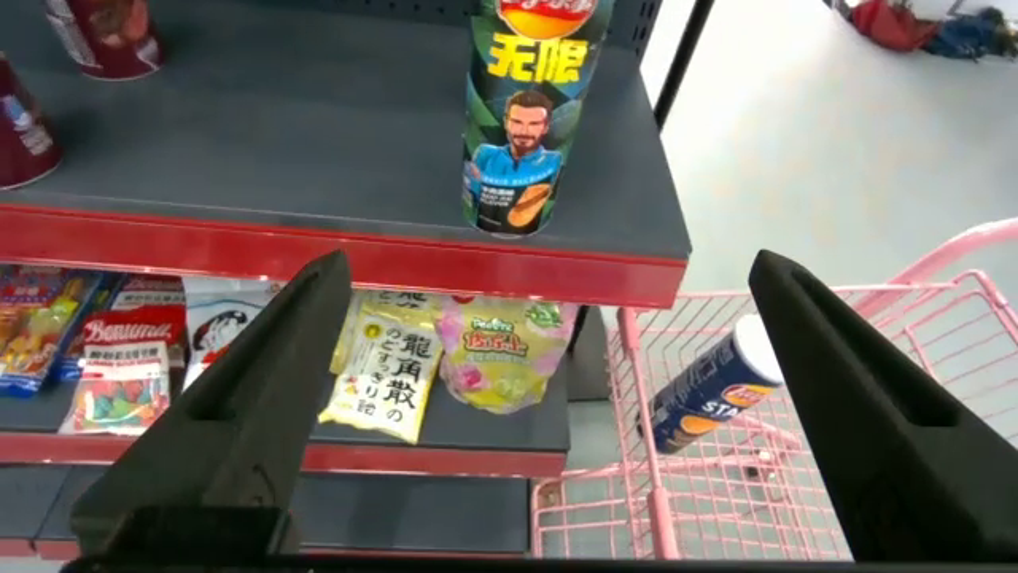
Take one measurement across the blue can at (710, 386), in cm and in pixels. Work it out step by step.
Real size ≈ 6.5 cm
Opposite edges: (694, 364), (732, 416)
Apparent size = √((732 − 694)² + (416 − 364)²) = 64 px
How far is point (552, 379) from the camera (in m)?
0.753
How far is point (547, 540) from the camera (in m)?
1.023
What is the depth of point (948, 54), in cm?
268.5
